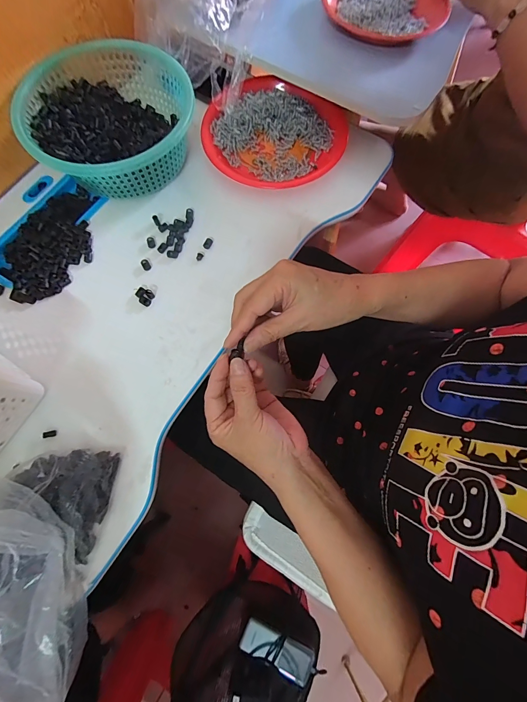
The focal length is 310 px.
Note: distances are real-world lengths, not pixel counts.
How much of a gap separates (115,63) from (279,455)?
0.648 m

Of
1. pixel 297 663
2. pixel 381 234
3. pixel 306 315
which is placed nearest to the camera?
pixel 306 315

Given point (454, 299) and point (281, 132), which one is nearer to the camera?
point (454, 299)

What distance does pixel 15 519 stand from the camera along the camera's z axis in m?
0.286

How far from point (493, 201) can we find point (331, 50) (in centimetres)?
41.3

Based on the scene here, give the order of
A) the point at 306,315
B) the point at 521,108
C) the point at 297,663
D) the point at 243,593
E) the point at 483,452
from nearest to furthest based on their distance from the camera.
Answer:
1. the point at 483,452
2. the point at 306,315
3. the point at 521,108
4. the point at 297,663
5. the point at 243,593

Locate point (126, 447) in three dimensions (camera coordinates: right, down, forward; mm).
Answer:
(-173, 121, 399)

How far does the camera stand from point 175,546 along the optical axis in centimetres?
93.2

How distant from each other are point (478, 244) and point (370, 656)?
80.9cm

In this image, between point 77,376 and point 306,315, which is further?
point 77,376

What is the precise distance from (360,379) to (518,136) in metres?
0.499

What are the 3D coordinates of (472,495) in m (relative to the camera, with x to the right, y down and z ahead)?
(0.134, 0.092, 0.198)

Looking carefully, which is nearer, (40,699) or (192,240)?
(40,699)

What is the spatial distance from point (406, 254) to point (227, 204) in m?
0.642

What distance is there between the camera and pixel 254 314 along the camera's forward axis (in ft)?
0.880

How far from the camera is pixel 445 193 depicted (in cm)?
64.5

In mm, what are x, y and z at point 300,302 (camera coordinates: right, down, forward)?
(32, -42, 265)

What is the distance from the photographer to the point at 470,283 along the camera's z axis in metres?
0.323

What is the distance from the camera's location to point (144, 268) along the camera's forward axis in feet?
1.514

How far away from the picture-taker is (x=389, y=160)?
48.7 centimetres

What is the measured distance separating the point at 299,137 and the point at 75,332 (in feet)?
1.522

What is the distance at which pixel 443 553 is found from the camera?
20.2 centimetres

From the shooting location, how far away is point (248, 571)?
2.212 feet
